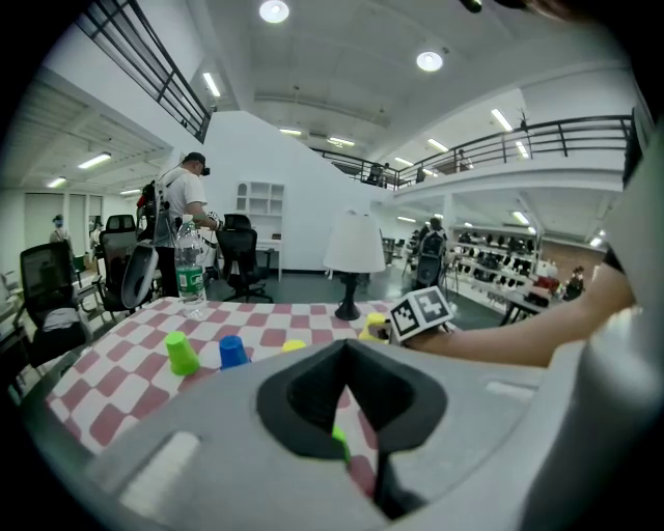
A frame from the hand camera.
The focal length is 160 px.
1. Which is the closer of the two, pixel 219,281 or pixel 371,280? Format: JSON
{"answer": "pixel 219,281"}
2. Measure how far pixel 219,281 and pixel 306,205 are from each other. Give it in metres. Roughly is fine. Format: JSON
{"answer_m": 2.1}
3. Where along the depth axis is pixel 444,180, counting from the camera? Give it in metres. Roughly is fine. Format: JSON
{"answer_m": 2.9}
4. Order pixel 375,233 and pixel 306,205 by distance to the camera: which is closest? Format: JSON
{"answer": "pixel 375,233"}
5. How far does pixel 425,137 lie from the point of view of this shot? Give it in metres. Roughly is fine. Format: JSON
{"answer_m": 4.4}
